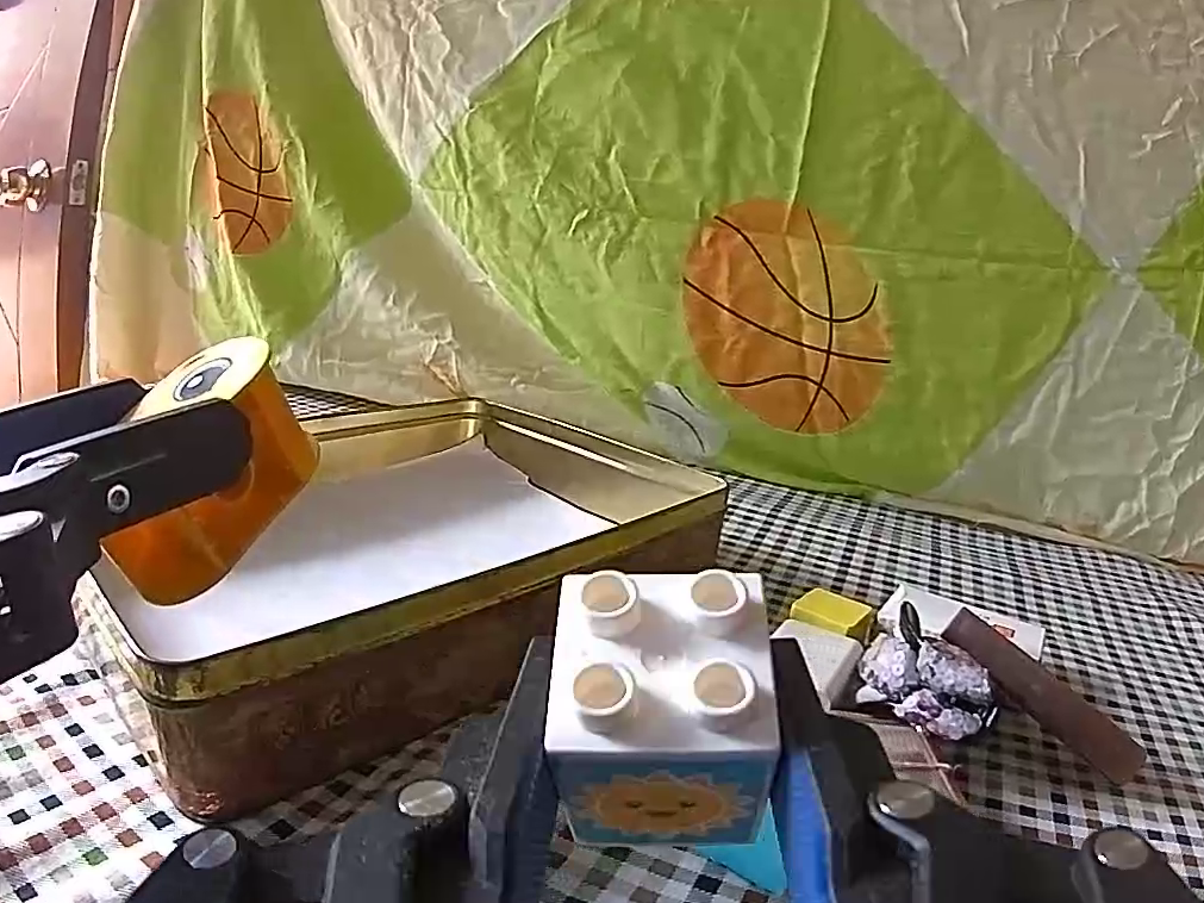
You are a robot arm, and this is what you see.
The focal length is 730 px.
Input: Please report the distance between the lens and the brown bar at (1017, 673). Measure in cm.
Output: Around 24.7 centimetres.
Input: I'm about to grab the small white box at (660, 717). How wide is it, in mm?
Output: Just about 31 millimetres.
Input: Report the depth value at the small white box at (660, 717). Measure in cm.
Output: About 9.2 centimetres.
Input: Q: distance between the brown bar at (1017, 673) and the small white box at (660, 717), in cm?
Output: About 21.1 centimetres apart.
